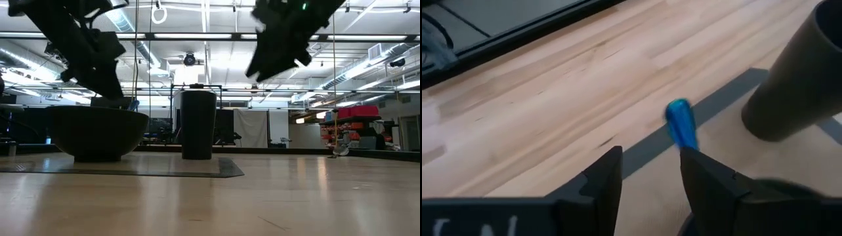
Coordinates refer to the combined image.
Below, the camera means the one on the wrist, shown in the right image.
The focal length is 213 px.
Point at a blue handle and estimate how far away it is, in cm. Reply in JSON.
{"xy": [685, 137], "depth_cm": 13.2}
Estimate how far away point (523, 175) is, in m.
0.22
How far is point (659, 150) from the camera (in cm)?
24.0
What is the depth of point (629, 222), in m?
0.20
